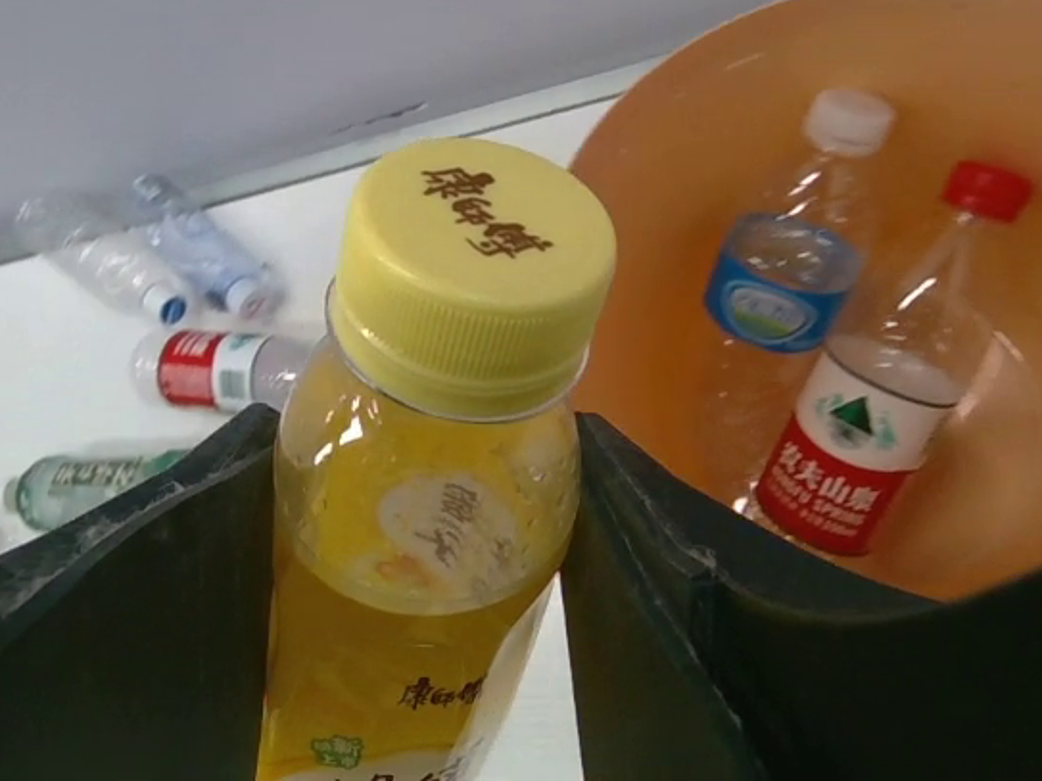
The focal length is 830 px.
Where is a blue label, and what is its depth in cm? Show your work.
Location: (774, 315)
Opposite edges: (706, 288), (829, 326)
Size in pixels = √((829 − 706)² + (326 − 288)²) = 129 px
Actual size ≈ 5.8 cm
Depth = focal length × actual size / size in pixels = 830 × 5.8 / 129 = 37.3 cm
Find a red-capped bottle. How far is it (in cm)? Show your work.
Location: (908, 340)
Opposite edges: (841, 320), (963, 388)
Size in pixels = √((963 − 841)² + (388 − 320)²) = 140 px
Actual size ≈ 6.2 cm
Depth = focal length × actual size / size in pixels = 830 × 6.2 / 140 = 36.8 cm
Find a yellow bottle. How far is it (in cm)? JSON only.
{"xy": [428, 436], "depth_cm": 9.8}
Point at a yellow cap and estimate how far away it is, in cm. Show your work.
Location: (474, 273)
Opposite edges: (342, 247), (599, 312)
Size in pixels = √((599 − 342)² + (312 − 247)²) = 265 px
Actual size ≈ 3.0 cm
Depth = focal length × actual size / size in pixels = 830 × 3.0 / 265 = 9.4 cm
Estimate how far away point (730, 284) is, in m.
0.394
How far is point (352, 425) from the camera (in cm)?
10.2
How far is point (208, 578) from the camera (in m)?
0.089
